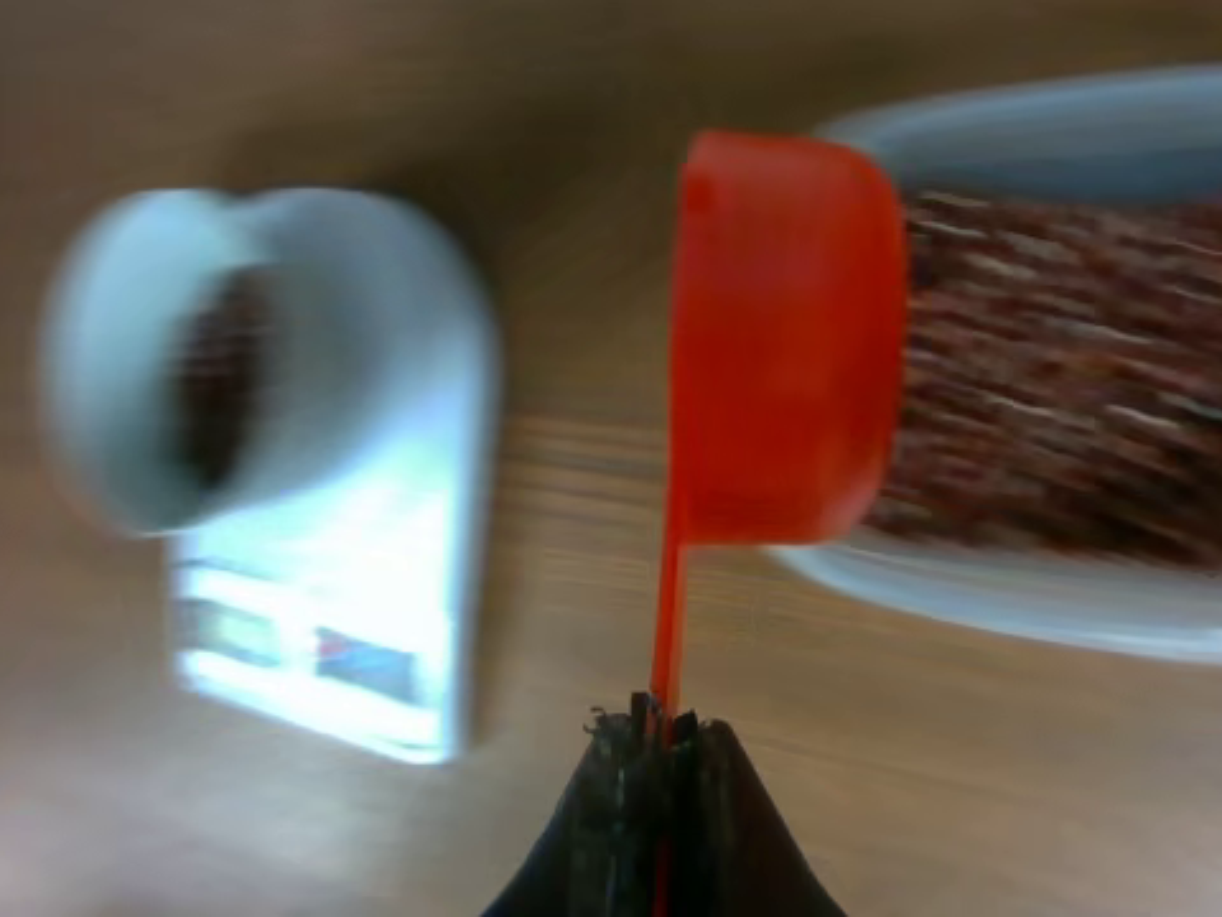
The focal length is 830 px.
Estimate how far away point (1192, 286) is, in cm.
20.0
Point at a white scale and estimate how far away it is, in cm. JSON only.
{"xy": [322, 551], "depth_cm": 33.6}
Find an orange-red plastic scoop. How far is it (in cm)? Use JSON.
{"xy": [793, 258], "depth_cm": 9.8}
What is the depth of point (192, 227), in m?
0.301
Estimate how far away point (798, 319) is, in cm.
9.7
